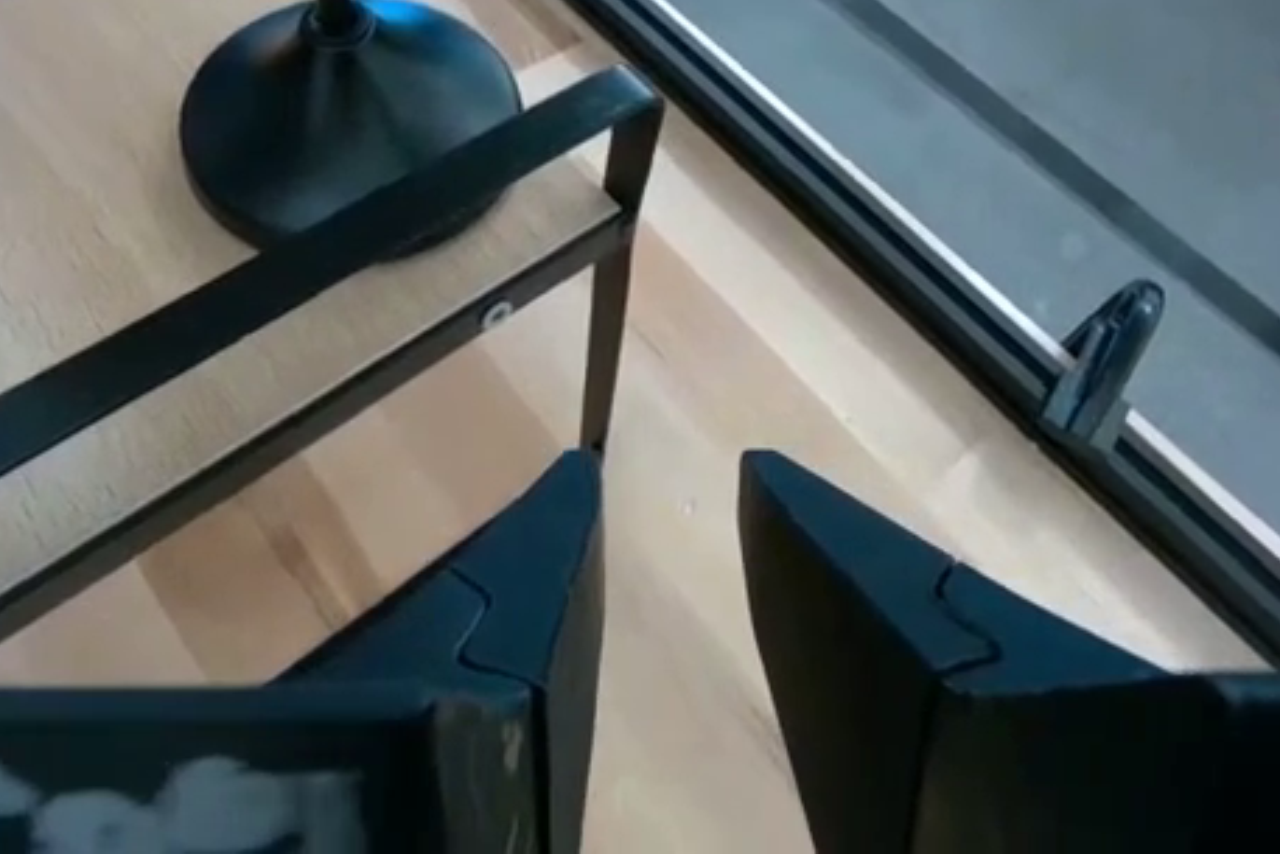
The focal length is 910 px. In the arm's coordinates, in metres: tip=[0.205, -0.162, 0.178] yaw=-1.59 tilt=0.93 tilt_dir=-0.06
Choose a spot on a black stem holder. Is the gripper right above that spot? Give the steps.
Black stem holder: at (343, 93)
Going straight down, the gripper lands at: (656, 609)
Offset right in the picture ≈ -0.060 m
Offset up in the picture ≈ 0.089 m
Picture right, in the arm's axes = (cos(yaw), sin(yaw)) = (cos(-1.59), sin(-1.59)) = (-0.019, -1.000)
Picture up, in the arm's axes = (-sin(yaw), cos(yaw)) = (1.000, -0.019)
Move = offset right · picture right + offset up · picture up = -0.060 · (-0.019, -1.000) + 0.089 · (1.000, -0.019) = (0.090, 0.058) m
Goal = tip + move = (0.205, -0.162) + (0.090, 0.058) = (0.295, -0.104) m
Length of the move = √(0.090² + 0.058²) = 0.107 m
Lined up (within 0.02 m)? 0.107 ≥ 0.02, so no
